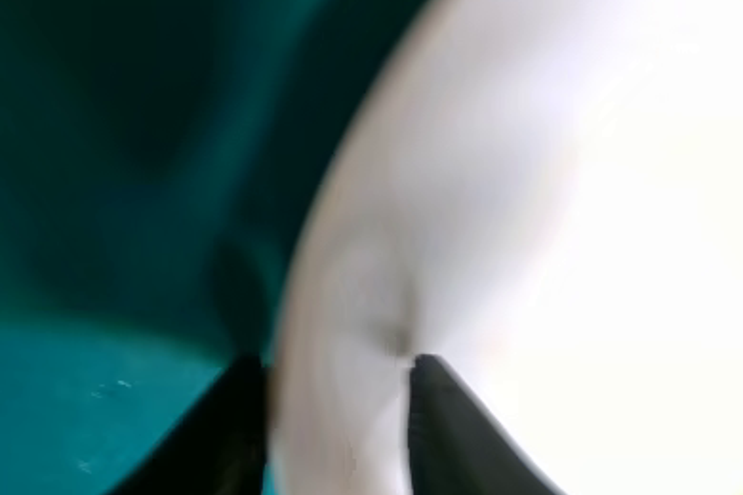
What's the forward offset of the white plate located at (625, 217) from the fingertips along the tool axis? Roughly is fine.
0.02 m.
What's the horizontal offset of the white plate from the tool tip in this view? Roughly is fine.
Right 0.05 m.
In this wrist-cam shot, should you move up or down to point straight at the white plate?
Up.
